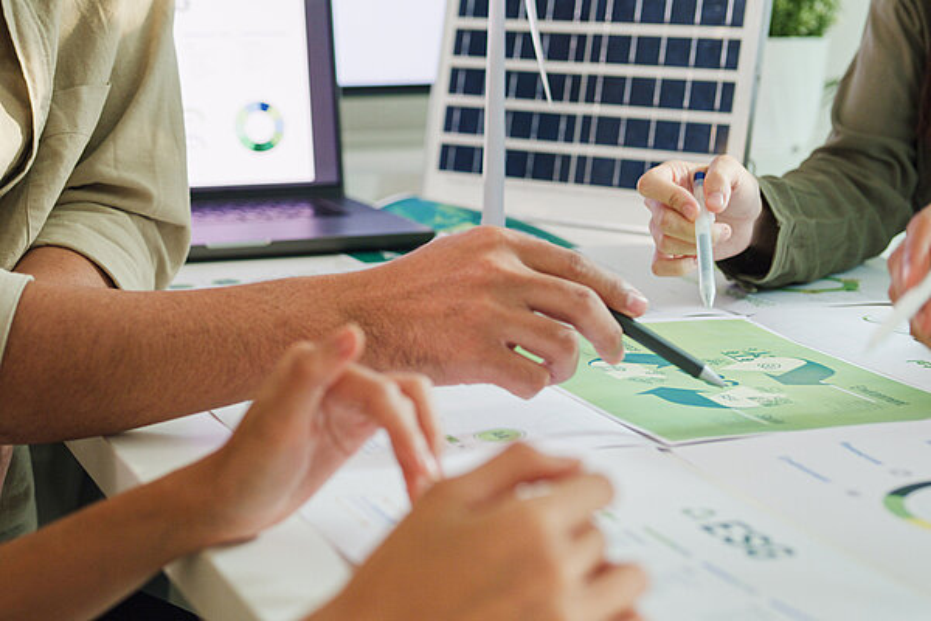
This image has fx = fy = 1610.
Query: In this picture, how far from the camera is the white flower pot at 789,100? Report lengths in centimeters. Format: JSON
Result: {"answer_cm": 193.7}
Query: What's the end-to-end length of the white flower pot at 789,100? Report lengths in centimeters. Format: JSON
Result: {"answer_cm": 16.5}
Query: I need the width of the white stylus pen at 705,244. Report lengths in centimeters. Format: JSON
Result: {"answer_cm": 1.1}
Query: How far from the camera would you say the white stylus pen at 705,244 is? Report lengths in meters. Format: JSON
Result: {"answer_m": 1.307}
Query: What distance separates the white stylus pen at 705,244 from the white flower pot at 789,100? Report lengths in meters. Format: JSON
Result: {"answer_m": 0.690}
